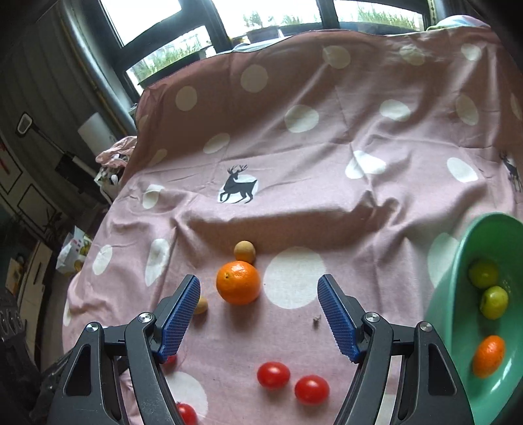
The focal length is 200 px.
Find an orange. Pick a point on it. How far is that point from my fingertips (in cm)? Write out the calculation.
Where the fingertips would meet: at (262, 279), depth ≈ 12.9 cm
Orange: at (238, 283), depth ≈ 18.0 cm
Ahead = object depth − fingertip depth = 18.0 − 12.9 = 5.1 cm
Right of the fingertips ≈ -2.2 cm
Down from the fingertips ≈ 1.8 cm
Total distance = √(ahead² + right² + down²) = √(5.1² + (-2.2)² + 1.8²) = 5.8 cm
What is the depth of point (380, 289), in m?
0.15
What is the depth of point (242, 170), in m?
0.34
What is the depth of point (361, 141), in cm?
27.7
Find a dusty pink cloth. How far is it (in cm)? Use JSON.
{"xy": [327, 183], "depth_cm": 25.6}
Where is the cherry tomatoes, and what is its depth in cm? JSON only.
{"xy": [273, 375], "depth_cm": 13.2}
